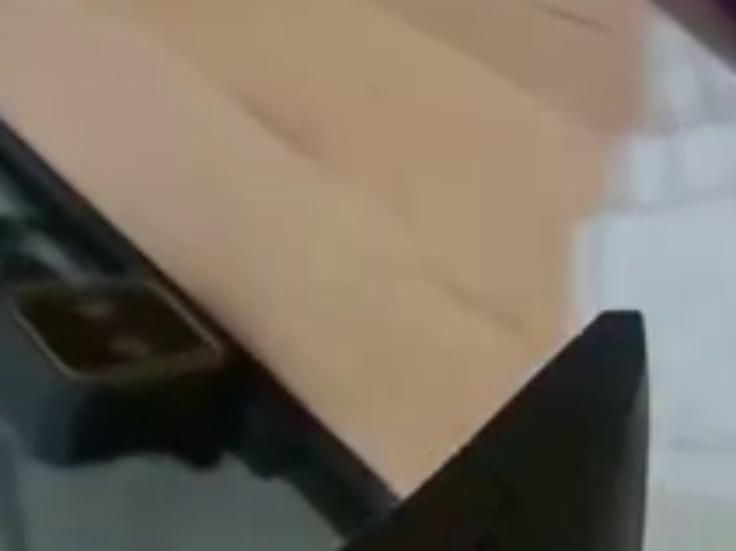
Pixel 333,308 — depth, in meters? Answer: 0.309 m.
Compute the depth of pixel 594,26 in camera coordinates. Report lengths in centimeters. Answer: 24.9 cm.
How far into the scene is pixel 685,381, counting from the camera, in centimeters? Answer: 20.8 cm.
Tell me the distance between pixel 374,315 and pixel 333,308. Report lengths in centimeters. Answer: 1.5 cm.
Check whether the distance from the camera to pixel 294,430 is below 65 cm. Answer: Yes.
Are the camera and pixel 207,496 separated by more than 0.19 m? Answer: Yes.
